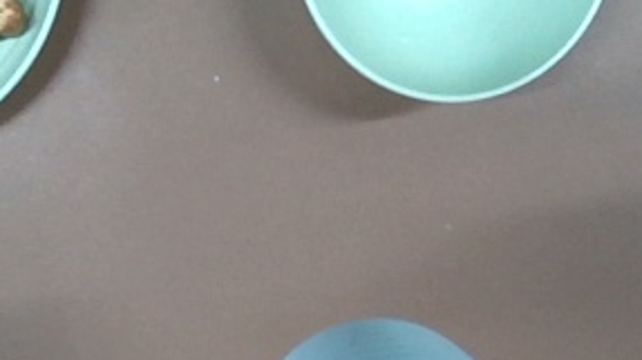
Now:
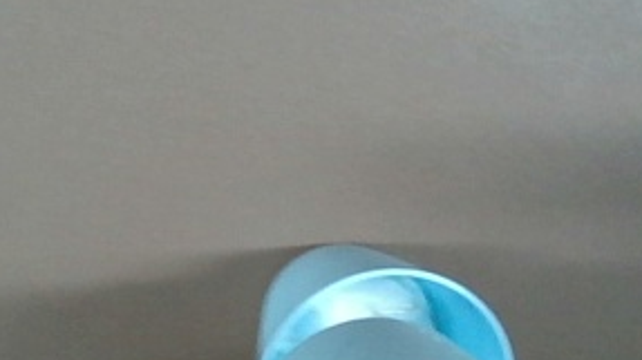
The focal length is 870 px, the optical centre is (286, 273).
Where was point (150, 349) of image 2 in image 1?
out of view
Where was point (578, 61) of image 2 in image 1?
out of view
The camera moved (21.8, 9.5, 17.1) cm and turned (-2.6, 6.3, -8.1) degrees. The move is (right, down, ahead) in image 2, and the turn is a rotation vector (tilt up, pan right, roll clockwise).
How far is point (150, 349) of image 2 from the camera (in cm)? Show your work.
Match in image 1: out of view, so can't triangulate
Depth: about 32.6 cm
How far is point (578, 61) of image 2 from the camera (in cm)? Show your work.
Match in image 1: out of view, so can't triangulate
Depth: about 31.8 cm
